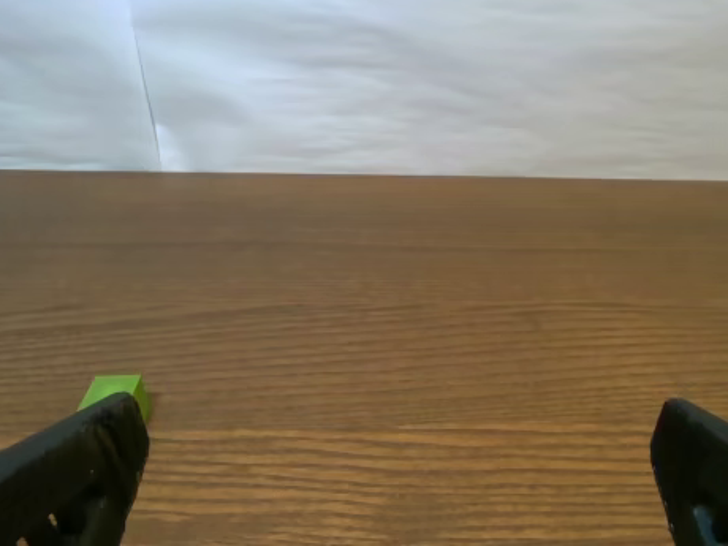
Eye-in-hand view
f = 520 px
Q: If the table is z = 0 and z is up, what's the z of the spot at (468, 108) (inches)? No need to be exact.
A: 3
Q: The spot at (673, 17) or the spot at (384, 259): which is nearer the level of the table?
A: spot at (384, 259)
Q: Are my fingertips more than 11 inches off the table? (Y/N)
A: N.
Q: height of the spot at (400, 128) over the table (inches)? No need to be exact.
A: 2
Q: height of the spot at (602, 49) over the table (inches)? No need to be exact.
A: 6
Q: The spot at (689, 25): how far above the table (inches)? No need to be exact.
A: 7
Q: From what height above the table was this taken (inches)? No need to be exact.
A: 10
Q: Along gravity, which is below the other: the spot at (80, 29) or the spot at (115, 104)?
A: spot at (115, 104)
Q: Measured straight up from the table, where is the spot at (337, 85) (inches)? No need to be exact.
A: 4
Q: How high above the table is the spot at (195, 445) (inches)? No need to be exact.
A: 0
